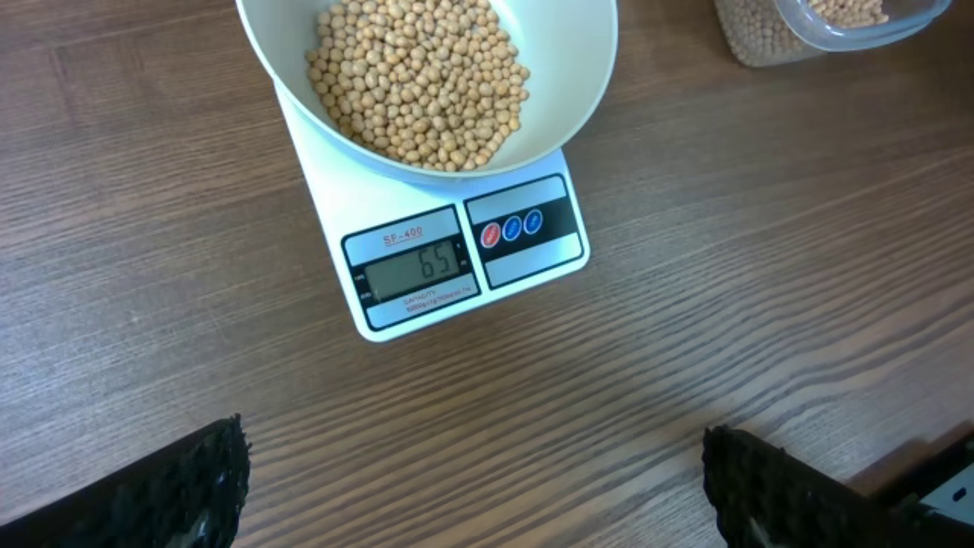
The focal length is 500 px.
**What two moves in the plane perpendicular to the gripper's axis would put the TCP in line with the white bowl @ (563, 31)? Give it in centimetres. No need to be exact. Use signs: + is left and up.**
[-4, 7]

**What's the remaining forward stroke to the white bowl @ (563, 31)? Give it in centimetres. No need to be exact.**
23

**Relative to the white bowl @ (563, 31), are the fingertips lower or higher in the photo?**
lower

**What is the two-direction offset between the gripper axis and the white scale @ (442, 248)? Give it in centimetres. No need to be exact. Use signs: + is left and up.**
[3, -4]

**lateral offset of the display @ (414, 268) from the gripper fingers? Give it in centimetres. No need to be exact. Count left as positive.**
4

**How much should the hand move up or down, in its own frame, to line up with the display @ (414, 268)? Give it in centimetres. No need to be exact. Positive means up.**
-5

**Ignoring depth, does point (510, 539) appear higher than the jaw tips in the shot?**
no

